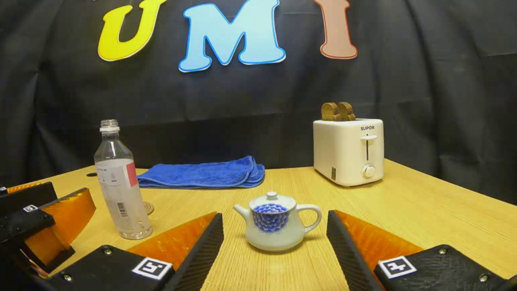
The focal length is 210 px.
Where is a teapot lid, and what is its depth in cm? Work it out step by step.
Position in the image: (271, 197)
Edges: (251, 200), (296, 202)
Apparent span = sqrt((296 - 251)^2 + (202 - 200)^2) = 45 px
Actual span ≈ 5.3 cm
Depth = focal length * actual span / apparent span = 210 * 5.3 / 45 = 24.7 cm
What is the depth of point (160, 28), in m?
0.62
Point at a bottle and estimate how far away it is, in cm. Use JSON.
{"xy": [114, 159], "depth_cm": 21.9}
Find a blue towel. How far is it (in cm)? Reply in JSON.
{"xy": [239, 172], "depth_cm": 51.6}
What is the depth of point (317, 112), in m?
0.67
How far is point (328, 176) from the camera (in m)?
0.50
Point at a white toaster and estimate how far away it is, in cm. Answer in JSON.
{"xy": [346, 140], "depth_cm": 43.0}
